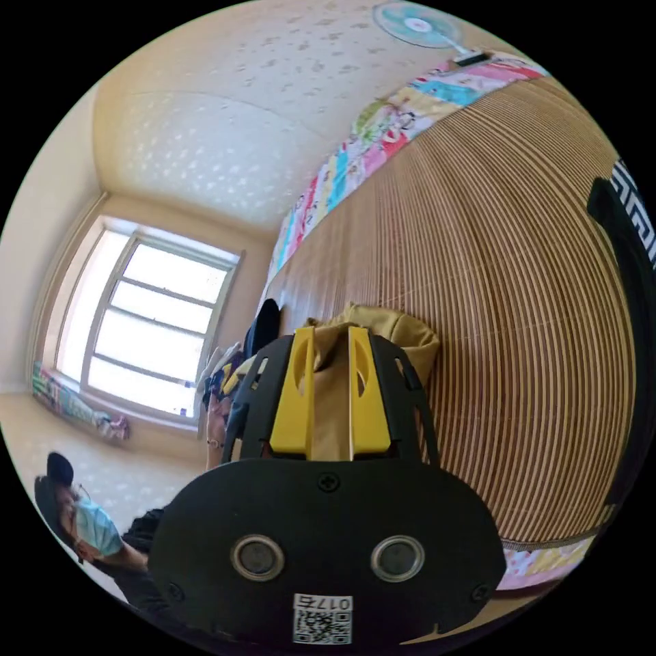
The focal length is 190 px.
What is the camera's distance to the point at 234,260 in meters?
1.745

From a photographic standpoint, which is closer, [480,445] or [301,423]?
[301,423]

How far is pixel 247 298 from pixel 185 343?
0.735m

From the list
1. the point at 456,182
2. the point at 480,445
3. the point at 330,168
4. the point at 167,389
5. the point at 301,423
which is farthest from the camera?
the point at 167,389

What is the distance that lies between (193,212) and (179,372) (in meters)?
1.587

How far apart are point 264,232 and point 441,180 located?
1854 millimetres

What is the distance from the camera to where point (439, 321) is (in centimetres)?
22.4

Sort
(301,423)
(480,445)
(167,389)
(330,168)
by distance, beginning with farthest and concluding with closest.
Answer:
(167,389)
(330,168)
(480,445)
(301,423)

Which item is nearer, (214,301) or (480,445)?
(480,445)

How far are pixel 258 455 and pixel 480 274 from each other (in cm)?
27.2

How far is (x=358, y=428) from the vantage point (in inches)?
2.55

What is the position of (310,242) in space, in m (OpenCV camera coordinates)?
(-0.077, -0.385, 0.754)

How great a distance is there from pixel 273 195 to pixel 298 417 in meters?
1.762

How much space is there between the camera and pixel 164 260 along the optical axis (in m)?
1.455

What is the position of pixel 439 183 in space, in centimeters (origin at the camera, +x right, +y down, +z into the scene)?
(20.5, -28.0, 25.5)

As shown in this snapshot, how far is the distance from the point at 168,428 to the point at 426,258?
1.947m

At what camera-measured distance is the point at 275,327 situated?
0.807 metres

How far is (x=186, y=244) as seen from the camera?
1.512 m

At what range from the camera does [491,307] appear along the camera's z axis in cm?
16.8

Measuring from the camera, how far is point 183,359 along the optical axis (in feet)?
4.790

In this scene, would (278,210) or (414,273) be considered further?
(278,210)

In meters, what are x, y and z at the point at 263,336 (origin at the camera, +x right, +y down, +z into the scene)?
(-0.274, 0.009, 0.776)

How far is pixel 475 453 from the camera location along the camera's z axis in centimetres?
14.0
